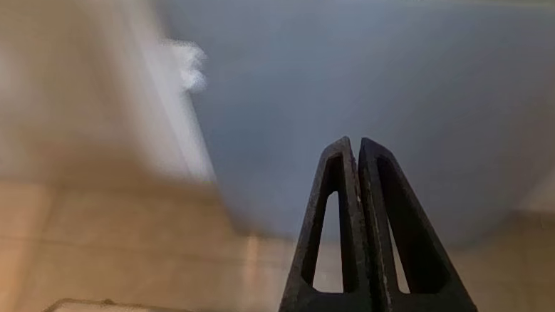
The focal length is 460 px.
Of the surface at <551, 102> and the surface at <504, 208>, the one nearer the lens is the surface at <551, 102>.
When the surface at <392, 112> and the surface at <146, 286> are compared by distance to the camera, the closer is the surface at <392, 112>.
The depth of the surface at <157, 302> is 43.2 inches.
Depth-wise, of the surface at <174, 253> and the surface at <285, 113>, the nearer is the surface at <285, 113>.
